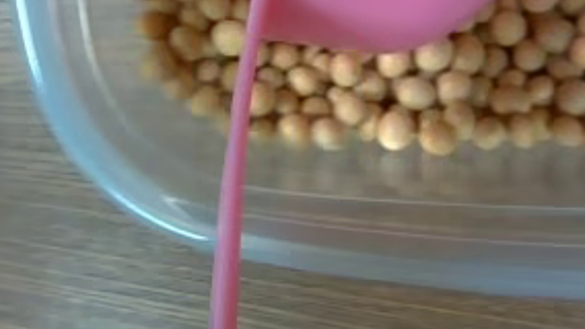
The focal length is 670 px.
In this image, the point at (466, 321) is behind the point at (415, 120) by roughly 4.3 centimetres.
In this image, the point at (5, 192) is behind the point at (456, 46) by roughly 7.9 centimetres.
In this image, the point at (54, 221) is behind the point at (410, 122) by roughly 7.1 centimetres.
